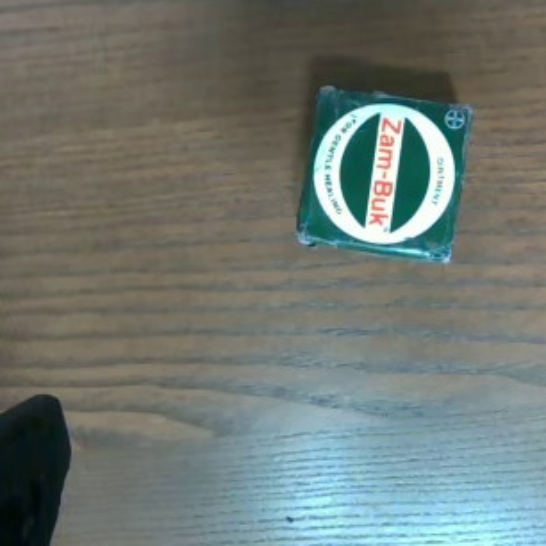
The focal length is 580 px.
Query: 11 cm wide hole, the teal packet pass or not
Format: JSON
Result: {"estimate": true}
Query: From where this photo was taken, how far away is the teal packet in cm? No need to be exact. Format: JSON
Result: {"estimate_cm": 23}
